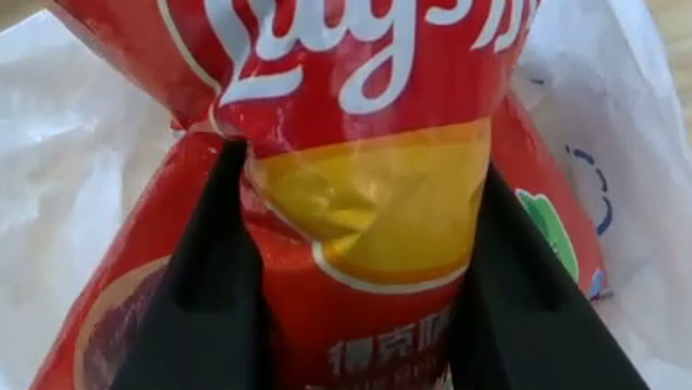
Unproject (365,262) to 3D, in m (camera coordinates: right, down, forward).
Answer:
(0.002, 0.008, 0.072)

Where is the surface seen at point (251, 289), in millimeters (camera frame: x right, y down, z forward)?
(-13, 13, 82)

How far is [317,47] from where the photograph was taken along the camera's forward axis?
0.064 metres

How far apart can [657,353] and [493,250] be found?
0.397 feet

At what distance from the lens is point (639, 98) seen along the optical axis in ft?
0.647

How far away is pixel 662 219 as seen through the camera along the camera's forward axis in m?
0.192

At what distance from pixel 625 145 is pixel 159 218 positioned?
0.524ft

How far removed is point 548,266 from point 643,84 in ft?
0.454

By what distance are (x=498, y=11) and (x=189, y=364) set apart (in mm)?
57

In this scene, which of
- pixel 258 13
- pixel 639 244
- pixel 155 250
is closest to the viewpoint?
pixel 258 13

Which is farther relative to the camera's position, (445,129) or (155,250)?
(155,250)

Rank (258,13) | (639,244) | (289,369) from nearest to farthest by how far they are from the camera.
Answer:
1. (258,13)
2. (289,369)
3. (639,244)

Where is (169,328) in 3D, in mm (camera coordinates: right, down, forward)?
(-23, 18, 76)

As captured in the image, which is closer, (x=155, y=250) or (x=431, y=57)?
(x=431, y=57)

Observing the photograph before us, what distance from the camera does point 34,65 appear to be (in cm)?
22.8

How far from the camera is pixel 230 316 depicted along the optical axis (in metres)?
0.079

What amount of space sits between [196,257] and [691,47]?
24.1 centimetres

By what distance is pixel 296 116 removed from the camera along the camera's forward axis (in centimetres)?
6.6

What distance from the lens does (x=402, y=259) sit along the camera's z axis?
2.86 inches

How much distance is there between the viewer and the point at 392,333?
0.262ft

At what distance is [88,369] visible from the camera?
0.117 m

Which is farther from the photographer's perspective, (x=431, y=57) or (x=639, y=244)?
(x=639, y=244)
